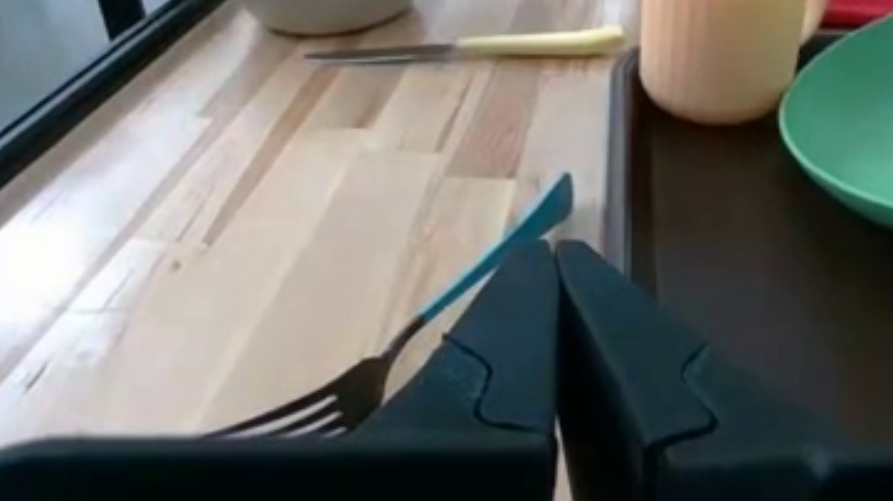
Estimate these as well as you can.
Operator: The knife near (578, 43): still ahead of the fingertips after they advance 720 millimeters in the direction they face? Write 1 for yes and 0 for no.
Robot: 0
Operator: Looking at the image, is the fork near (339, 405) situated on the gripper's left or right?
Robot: The fork near (339, 405)? left.
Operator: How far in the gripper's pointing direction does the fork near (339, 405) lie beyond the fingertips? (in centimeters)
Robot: It's 13.1 centimeters.
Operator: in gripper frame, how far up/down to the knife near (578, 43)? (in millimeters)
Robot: You'd move 61 millimeters down.
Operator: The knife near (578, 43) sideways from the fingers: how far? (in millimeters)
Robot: Probably 47 millimeters to the right.
